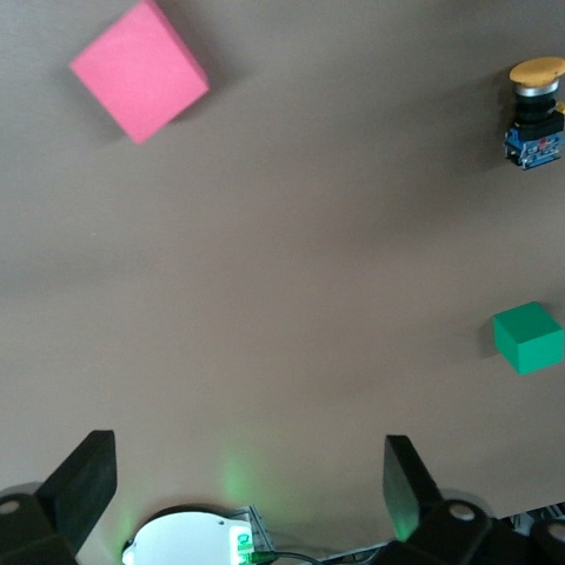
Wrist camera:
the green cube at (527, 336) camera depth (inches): 18.5
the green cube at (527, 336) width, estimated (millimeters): 67
